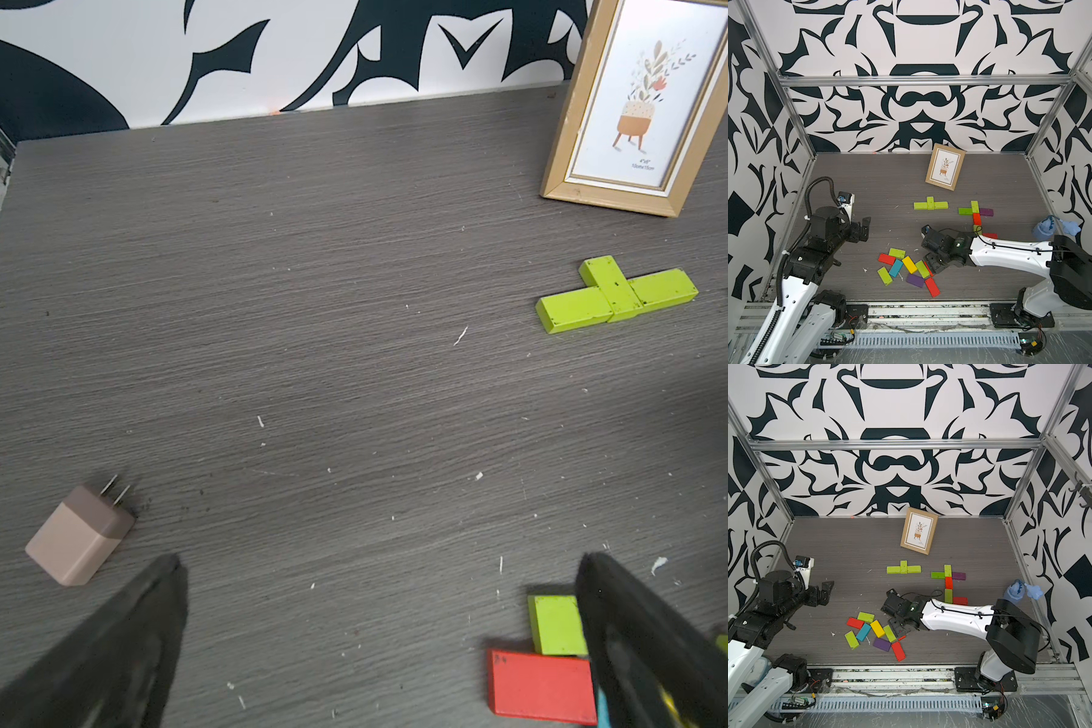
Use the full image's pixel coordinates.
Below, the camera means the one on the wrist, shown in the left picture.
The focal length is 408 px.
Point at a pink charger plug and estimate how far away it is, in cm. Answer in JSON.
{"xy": [78, 541], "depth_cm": 26.0}
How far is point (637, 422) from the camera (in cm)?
33.0
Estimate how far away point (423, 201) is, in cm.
44.3
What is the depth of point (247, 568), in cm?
27.7
